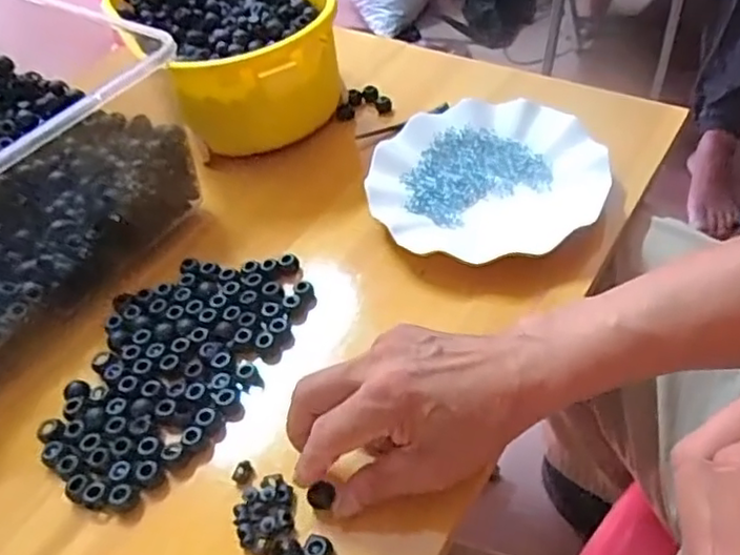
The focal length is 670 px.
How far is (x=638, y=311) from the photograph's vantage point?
347 millimetres

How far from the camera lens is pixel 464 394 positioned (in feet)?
1.11

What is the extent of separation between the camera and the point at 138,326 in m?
0.49

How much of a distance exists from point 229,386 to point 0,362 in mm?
151

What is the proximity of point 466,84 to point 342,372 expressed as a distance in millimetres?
424

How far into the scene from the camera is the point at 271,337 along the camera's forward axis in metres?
0.46

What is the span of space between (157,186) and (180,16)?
20.6 centimetres

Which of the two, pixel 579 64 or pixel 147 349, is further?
pixel 579 64

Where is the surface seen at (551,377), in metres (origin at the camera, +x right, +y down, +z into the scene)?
(0.096, 0.053, 0.346)

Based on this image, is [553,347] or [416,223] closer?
[553,347]

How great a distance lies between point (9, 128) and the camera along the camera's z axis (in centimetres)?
58.0

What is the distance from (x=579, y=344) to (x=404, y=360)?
94mm

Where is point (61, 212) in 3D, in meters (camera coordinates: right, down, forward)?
(-0.224, -0.047, 0.530)

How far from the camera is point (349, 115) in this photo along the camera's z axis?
2.084 feet

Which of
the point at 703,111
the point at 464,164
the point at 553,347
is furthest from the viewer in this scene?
the point at 703,111

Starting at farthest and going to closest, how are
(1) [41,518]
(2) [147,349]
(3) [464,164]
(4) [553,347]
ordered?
(3) [464,164], (2) [147,349], (1) [41,518], (4) [553,347]

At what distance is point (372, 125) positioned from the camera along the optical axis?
643 mm

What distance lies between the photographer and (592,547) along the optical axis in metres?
0.57

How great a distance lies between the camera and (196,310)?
1.593ft

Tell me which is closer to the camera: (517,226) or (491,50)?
(517,226)

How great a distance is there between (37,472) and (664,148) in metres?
0.56

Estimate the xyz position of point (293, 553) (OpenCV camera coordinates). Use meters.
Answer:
(-0.039, 0.144, 0.358)

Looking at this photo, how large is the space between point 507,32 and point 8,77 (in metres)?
1.36
